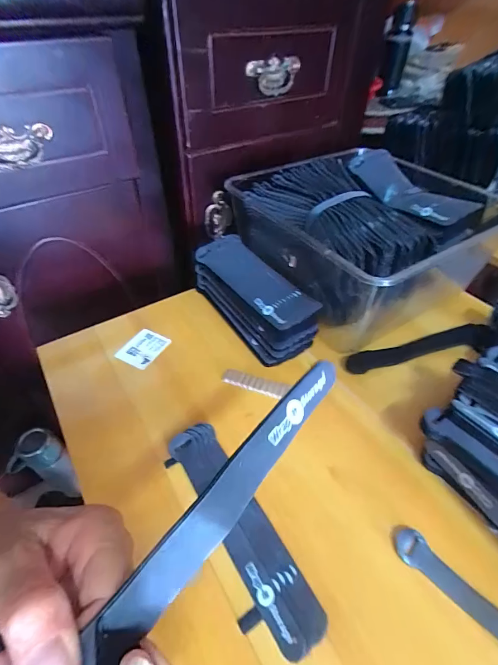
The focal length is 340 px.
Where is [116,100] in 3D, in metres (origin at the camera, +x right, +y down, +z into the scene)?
(-0.171, -0.299, 0.438)

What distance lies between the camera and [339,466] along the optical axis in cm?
34.3

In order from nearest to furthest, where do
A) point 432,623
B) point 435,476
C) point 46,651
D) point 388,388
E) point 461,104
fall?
point 46,651, point 432,623, point 435,476, point 388,388, point 461,104

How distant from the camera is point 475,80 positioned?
618mm

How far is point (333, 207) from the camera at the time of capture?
1.406 feet

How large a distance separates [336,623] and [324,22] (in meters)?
0.776

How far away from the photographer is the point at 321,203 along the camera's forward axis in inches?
17.05

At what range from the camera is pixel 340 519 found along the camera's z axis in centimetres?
31.2

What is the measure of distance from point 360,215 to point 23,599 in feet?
1.438

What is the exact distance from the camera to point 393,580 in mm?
278

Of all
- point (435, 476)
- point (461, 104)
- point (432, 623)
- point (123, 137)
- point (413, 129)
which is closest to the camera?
point (432, 623)

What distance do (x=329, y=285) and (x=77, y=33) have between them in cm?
39.3

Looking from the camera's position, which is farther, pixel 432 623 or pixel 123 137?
pixel 123 137

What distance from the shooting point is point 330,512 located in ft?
1.038

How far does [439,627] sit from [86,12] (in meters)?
0.644

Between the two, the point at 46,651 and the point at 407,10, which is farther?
the point at 407,10

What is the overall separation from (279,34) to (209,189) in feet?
0.782

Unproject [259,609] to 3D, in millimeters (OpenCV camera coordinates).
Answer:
(8, 214, 263)

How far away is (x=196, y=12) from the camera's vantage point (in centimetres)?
48.1

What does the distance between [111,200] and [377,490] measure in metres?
0.519

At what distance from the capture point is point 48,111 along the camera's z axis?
0.398m

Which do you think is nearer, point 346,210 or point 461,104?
point 346,210

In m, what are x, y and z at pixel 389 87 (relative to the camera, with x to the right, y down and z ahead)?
(0.511, -0.891, 1.235)
